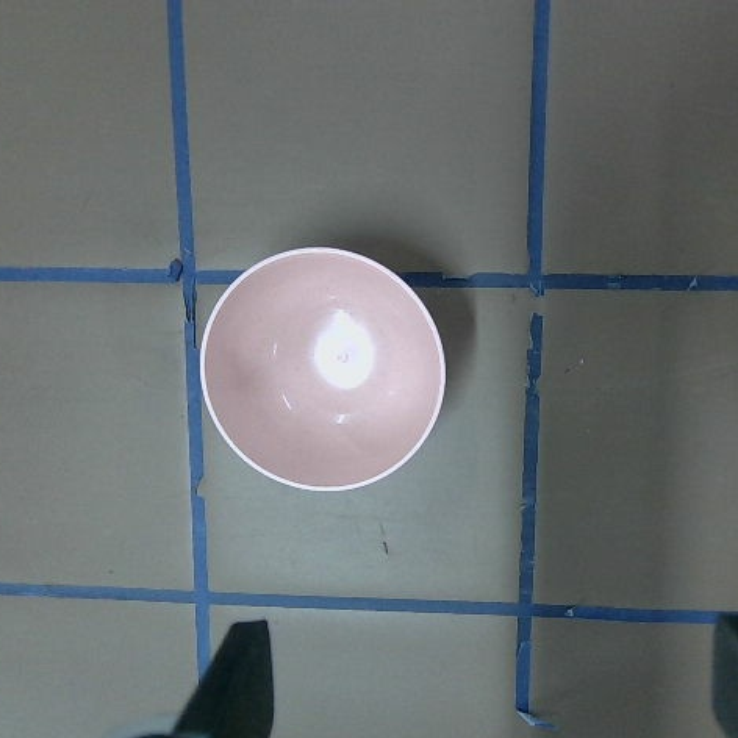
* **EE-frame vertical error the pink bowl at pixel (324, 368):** Up 3 centimetres.
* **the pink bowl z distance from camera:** 50 centimetres.
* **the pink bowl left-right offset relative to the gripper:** Left 9 centimetres.
